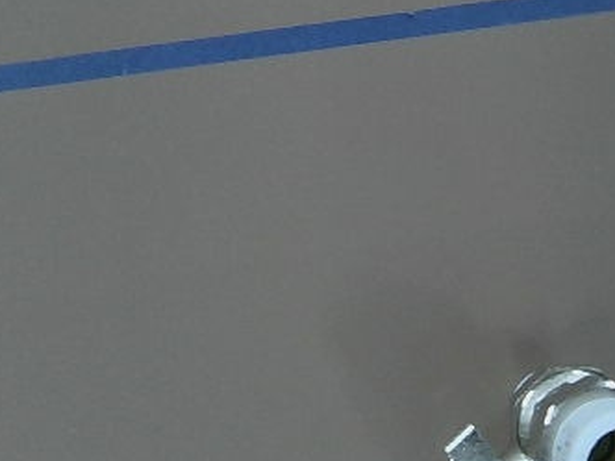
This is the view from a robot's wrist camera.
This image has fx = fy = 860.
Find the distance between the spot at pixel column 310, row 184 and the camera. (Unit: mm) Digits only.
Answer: 328
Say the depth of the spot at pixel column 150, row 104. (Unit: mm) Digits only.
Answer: 333
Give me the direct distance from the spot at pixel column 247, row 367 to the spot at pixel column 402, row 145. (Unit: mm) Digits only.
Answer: 102
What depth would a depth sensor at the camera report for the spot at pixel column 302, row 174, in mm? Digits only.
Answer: 328
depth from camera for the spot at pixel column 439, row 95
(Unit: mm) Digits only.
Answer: 326
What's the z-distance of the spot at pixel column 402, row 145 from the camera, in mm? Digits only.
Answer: 326
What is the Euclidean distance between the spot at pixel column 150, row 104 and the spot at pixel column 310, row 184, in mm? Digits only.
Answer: 67
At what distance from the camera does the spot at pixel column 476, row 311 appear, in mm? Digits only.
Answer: 321
